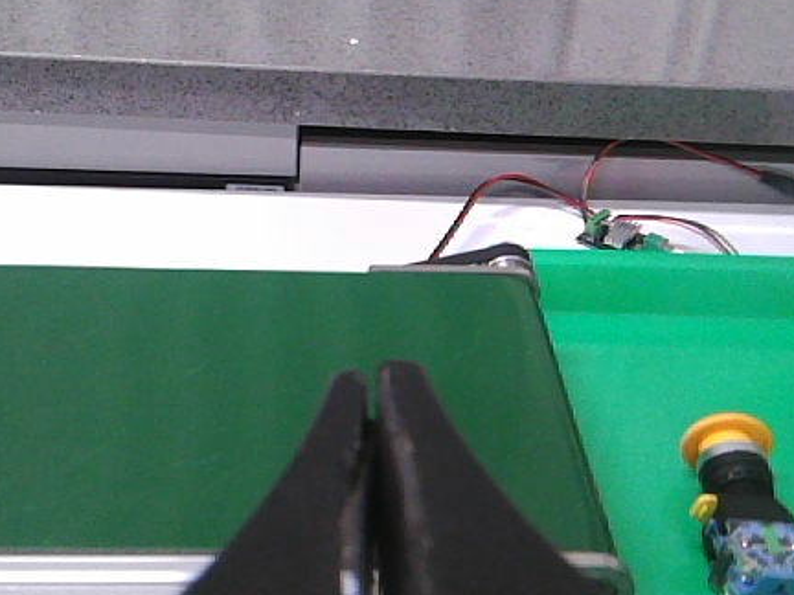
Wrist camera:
How far does the hand have to reach forward to get level with the button? Give it in metres.
0.186

How much do the fingers need to go left or right to get in line with the button? Give it in metres.
right 0.140

